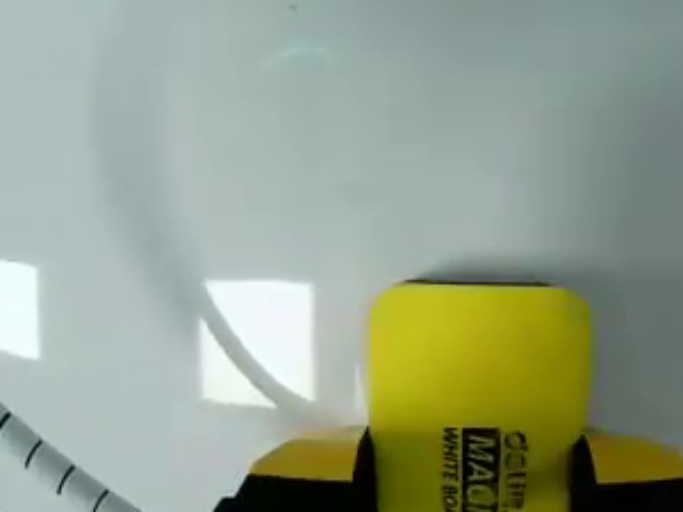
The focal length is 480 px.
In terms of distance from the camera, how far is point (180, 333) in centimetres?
14.7

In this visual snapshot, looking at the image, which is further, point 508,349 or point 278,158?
point 278,158

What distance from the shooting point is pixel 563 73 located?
120 millimetres

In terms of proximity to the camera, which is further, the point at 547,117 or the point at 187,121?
the point at 187,121

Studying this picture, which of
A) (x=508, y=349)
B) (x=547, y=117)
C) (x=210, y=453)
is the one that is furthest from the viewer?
(x=210, y=453)

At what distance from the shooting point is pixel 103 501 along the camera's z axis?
0.158m

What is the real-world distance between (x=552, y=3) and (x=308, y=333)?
4.84 inches

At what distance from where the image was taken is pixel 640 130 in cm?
11.4

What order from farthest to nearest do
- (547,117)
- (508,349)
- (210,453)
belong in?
(210,453) > (547,117) > (508,349)

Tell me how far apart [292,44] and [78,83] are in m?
0.094

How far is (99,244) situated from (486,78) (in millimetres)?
140

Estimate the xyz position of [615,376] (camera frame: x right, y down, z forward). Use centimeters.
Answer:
(7.4, 3.5, 11.5)

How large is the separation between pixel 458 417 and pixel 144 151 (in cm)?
12.8

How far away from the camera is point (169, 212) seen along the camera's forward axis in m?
0.149

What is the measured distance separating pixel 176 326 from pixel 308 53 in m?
0.094

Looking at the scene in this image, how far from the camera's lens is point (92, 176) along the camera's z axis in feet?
0.518

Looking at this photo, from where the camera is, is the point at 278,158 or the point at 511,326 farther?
the point at 278,158

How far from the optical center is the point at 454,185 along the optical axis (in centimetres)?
12.7

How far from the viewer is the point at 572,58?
0.120 m

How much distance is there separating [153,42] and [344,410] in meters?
0.140

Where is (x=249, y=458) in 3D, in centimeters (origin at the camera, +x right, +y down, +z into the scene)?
(-3.2, 6.3, 14.2)

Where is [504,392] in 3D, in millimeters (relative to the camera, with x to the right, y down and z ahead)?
(32, 28, 91)

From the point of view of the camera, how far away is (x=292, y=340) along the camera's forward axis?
0.138 meters
